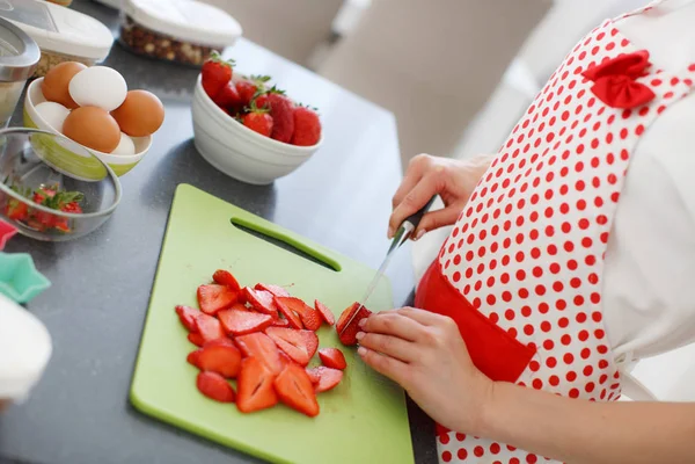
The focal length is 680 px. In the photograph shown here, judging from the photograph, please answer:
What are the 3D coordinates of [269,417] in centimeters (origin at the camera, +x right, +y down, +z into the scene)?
(-9, 20, 75)

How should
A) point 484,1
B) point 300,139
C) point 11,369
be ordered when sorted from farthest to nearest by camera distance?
1. point 484,1
2. point 300,139
3. point 11,369

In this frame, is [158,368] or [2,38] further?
[2,38]

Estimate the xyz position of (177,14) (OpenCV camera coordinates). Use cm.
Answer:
(-35, -45, 141)

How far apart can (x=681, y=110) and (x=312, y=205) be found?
67cm

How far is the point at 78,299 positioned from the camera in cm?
76

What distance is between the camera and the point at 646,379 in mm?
1486

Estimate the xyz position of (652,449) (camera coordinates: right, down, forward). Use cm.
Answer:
(34, 24, 77)

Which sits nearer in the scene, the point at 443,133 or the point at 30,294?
the point at 30,294

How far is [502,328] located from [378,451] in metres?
0.23

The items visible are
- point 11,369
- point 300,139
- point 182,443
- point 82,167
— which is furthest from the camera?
point 300,139

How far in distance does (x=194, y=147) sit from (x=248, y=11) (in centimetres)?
131

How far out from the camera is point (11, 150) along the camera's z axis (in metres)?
0.82

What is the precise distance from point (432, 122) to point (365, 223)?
1334mm

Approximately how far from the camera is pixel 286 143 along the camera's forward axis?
1.15m

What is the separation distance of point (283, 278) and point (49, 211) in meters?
0.36

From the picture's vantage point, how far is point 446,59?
2.48 metres

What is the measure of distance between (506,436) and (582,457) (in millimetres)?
89

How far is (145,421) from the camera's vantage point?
0.68 meters

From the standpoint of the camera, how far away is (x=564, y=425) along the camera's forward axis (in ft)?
2.64

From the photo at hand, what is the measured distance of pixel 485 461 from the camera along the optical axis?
0.91m

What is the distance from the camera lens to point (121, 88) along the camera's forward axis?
95 centimetres
